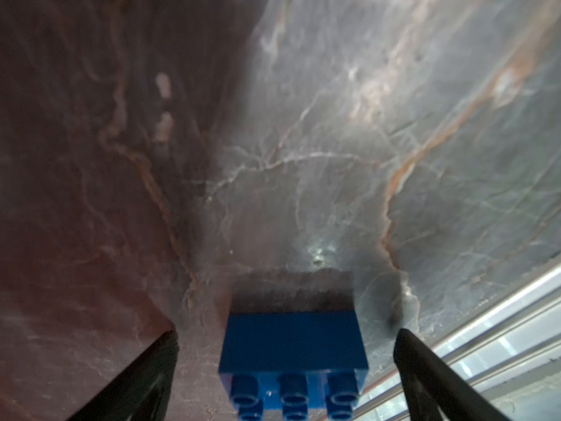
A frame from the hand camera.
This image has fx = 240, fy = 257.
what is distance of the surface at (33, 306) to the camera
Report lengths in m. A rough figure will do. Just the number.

0.09

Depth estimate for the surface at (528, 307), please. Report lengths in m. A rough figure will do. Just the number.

0.09

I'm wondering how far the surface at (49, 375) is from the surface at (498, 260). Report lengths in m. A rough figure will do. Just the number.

0.20

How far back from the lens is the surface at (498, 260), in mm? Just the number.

73

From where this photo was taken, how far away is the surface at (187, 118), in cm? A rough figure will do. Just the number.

5

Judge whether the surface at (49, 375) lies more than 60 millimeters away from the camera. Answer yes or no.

yes

